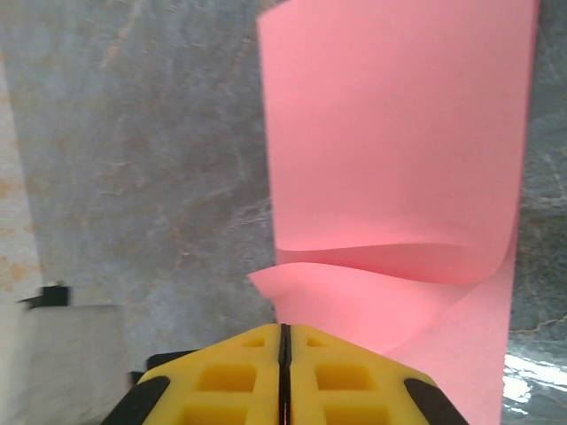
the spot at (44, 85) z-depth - 15.1 in
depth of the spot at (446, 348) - 4.7 in
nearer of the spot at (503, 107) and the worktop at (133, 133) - the spot at (503, 107)
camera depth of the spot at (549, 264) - 3.7 in
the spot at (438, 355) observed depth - 4.8 in
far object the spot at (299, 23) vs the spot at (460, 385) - the spot at (299, 23)
